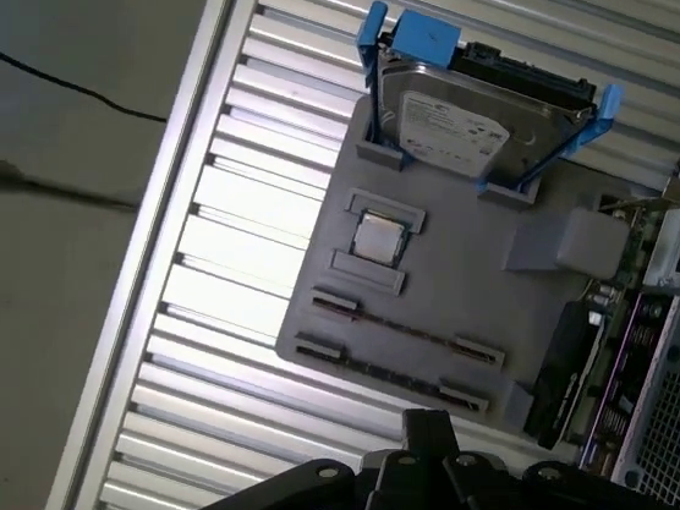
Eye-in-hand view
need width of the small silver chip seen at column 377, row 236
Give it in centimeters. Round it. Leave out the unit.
3

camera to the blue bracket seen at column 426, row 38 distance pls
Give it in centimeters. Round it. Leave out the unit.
20

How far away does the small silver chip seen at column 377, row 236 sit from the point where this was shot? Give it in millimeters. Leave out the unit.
349

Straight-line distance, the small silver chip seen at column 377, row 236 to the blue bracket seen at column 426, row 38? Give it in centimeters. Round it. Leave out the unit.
16

